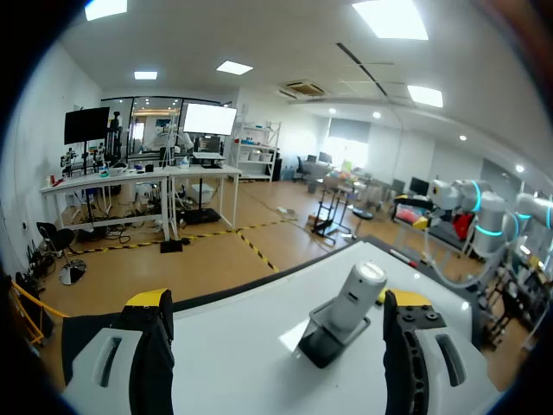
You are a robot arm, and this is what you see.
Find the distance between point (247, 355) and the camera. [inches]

9.2 in.

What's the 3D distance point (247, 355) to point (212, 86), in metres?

5.467 m.

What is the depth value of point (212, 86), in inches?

150.8 in.

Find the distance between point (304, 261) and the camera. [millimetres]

1889 mm.

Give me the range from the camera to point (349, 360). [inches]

9.3 in.

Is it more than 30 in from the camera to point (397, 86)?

Yes.

